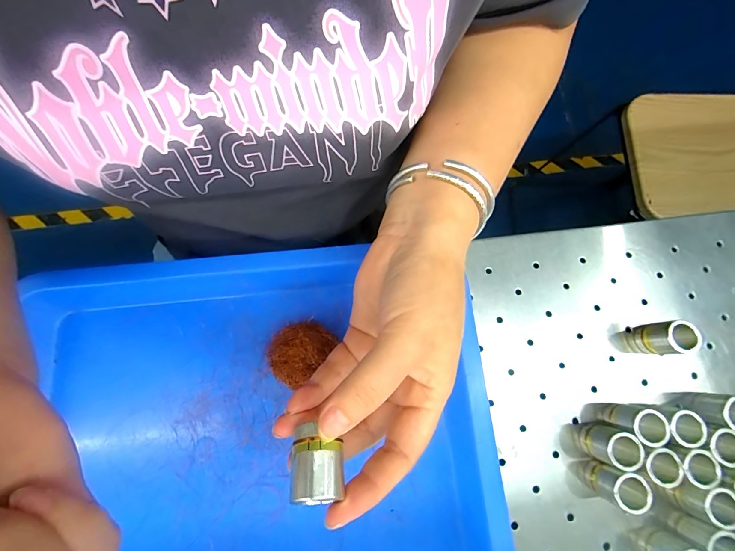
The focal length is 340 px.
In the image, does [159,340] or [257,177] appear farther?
[159,340]

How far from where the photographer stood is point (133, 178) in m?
0.180

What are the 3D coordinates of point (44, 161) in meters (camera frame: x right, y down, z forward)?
(-0.157, -0.056, 0.164)

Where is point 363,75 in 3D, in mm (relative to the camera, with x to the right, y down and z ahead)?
(-2, -95, 161)

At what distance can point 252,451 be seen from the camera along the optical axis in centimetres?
23.4

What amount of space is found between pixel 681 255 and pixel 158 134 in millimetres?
382

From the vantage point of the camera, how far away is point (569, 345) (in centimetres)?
25.8

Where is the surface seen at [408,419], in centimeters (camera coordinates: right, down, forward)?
(2.0, 7.0, 16.3)

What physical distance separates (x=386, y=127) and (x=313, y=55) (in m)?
0.052

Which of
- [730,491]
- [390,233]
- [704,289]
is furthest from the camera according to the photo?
[704,289]

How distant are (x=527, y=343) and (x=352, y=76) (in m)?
0.219

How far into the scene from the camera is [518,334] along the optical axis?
0.854 feet

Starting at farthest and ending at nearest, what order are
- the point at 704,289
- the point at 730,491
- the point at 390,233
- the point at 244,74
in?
1. the point at 704,289
2. the point at 730,491
3. the point at 390,233
4. the point at 244,74

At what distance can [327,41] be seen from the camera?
0.150 meters

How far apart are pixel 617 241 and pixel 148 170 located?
1.109 ft

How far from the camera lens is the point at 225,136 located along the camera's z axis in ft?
0.568

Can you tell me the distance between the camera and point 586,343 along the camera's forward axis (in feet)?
0.853

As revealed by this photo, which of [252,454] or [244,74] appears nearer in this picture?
[244,74]

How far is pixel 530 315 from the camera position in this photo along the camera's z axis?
26.3 centimetres

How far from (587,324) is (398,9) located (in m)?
0.250

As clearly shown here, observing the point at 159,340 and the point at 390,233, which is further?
the point at 159,340

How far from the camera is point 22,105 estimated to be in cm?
14.3

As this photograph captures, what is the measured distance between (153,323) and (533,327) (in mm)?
286
